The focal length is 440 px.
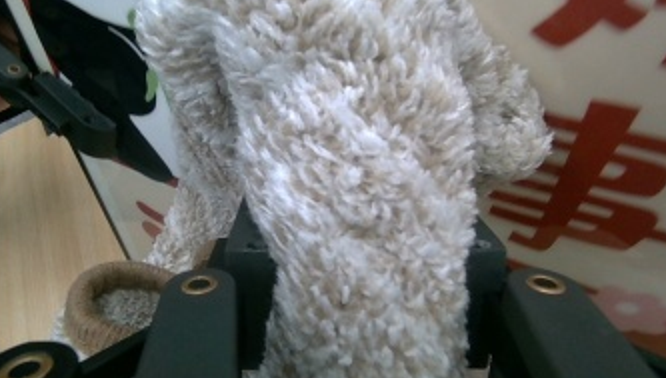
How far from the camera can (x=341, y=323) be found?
6.9cm

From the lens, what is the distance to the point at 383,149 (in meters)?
0.070

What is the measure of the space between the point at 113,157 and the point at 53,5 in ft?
0.230

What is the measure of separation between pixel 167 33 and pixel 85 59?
10.6 centimetres

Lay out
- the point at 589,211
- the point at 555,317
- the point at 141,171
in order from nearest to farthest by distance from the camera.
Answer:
the point at 555,317
the point at 589,211
the point at 141,171

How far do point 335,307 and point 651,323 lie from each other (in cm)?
10.4

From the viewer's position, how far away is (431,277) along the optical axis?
7.2 cm

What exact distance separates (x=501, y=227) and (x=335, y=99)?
0.250 ft

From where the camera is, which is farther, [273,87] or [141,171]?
[141,171]

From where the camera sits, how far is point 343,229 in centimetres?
7.0

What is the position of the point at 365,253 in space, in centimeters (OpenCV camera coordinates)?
(0.5, 1.0, 7.0)

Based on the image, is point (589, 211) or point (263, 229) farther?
point (589, 211)

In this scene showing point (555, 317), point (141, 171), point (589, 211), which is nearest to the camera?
point (555, 317)

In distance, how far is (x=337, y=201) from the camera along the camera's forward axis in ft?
0.230

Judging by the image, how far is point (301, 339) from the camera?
7.2 centimetres

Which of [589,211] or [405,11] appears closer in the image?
[405,11]

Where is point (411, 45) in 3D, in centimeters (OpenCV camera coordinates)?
(1.3, -2.3, 7.1)

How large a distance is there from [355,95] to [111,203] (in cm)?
20.8

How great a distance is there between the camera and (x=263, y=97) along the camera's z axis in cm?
7.5

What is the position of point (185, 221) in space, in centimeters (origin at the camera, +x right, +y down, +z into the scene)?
(-4.7, 1.0, 13.6)

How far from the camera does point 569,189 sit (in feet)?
0.353

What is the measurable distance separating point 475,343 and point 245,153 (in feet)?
0.175

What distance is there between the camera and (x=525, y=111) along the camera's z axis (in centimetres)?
8.0
